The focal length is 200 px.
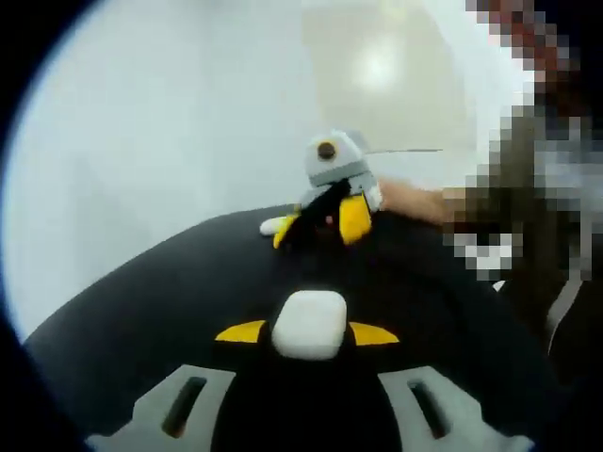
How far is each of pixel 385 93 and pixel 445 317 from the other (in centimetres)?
75.6

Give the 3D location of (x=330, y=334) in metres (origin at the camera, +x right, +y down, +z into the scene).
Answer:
(0.012, 0.054, 0.096)

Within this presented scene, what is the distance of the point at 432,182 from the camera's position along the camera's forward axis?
645mm

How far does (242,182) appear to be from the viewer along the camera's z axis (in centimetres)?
77.1

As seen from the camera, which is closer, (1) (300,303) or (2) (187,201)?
(1) (300,303)

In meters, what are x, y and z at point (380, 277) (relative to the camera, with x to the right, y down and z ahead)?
(0.069, 0.043, 0.178)

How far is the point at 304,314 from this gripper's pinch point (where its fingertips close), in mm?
11

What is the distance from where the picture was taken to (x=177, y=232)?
1.965 ft

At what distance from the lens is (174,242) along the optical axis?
1.547 ft

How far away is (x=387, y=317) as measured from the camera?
4.92 inches

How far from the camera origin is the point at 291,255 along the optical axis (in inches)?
10.52

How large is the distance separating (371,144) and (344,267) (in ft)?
1.95

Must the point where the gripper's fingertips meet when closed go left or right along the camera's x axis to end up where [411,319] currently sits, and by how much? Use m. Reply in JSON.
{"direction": "right", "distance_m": 0.075}

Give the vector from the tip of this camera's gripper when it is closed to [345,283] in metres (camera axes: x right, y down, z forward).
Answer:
(0.037, -0.002, 0.055)

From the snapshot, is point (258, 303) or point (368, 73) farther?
point (368, 73)

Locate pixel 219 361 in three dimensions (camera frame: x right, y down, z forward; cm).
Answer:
(-3.6, 5.3, 6.3)

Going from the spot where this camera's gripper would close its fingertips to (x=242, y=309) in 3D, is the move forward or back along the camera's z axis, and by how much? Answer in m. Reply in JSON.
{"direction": "forward", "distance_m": 0.039}

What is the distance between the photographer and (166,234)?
544 millimetres

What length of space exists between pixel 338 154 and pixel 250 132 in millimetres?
616

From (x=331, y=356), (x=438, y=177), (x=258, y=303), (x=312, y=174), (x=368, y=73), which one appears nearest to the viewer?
(x=331, y=356)

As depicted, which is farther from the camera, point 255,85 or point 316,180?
point 255,85

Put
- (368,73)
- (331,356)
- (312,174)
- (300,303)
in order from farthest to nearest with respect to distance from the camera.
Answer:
(368,73) → (312,174) → (300,303) → (331,356)

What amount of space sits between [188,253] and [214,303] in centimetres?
22.5

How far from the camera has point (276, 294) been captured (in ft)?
0.59

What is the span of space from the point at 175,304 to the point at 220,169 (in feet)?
2.36

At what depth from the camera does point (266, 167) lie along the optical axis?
28.95 inches

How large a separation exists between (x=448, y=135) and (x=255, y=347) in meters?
0.87
